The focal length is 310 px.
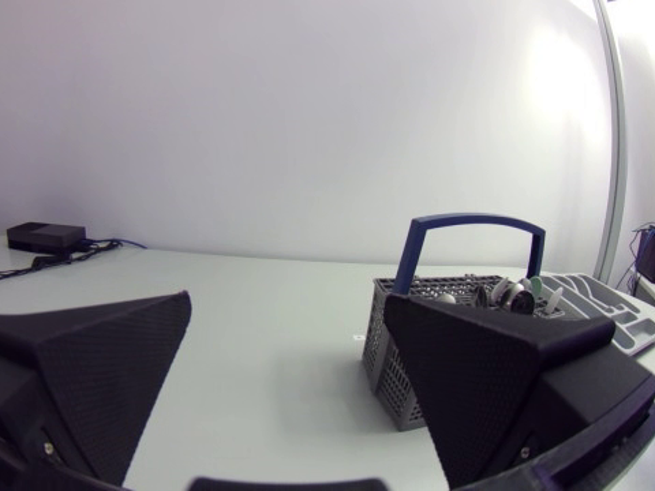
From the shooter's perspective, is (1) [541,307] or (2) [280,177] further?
(2) [280,177]

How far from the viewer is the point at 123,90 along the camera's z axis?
618mm

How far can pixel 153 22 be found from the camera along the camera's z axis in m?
0.57

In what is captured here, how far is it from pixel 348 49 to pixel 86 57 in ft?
2.48

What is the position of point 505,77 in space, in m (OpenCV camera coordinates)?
(0.600, -0.521, 0.774)

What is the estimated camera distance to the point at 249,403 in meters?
0.30

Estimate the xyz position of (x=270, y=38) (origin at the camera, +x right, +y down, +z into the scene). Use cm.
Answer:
(-13.0, -52.5, 65.1)

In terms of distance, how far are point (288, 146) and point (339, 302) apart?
0.40 m

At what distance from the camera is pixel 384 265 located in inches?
32.96

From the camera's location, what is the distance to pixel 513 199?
892 millimetres

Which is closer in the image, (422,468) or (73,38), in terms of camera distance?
(422,468)

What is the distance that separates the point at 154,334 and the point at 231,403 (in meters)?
0.27

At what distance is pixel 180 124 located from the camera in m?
0.68

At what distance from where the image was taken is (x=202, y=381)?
0.32 meters

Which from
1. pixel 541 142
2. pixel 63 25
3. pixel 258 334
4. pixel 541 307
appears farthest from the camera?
pixel 541 142

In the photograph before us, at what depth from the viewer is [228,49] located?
641 mm

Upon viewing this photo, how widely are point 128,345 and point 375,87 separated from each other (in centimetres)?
82.0

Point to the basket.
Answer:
(397, 370)
